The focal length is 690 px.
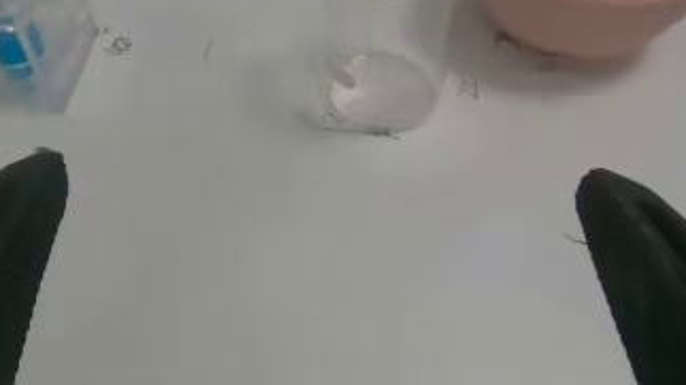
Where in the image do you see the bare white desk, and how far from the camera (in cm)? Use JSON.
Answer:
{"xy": [290, 313], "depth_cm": 34.9}

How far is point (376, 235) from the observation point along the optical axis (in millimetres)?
380

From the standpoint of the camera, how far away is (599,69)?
46.3 cm

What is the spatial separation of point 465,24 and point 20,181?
41.9 cm

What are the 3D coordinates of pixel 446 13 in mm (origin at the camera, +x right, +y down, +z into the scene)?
(52, -93, 370)

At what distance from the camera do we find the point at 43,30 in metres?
0.410

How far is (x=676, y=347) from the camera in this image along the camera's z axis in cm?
9.7

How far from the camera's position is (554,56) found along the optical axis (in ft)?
1.535

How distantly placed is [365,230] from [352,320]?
5.5cm

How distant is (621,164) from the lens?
417 millimetres

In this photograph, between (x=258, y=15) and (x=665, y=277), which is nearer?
(x=665, y=277)

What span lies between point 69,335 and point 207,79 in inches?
7.45

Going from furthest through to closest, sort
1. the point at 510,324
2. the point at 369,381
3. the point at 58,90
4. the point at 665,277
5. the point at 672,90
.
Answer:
1. the point at 672,90
2. the point at 58,90
3. the point at 510,324
4. the point at 369,381
5. the point at 665,277

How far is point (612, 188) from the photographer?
4.58 inches

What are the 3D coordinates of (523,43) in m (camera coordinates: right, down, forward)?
(0.117, -0.098, 0.475)

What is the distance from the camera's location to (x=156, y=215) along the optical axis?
380 millimetres

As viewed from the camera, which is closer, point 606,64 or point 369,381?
point 369,381

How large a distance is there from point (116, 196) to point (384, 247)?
0.507 feet
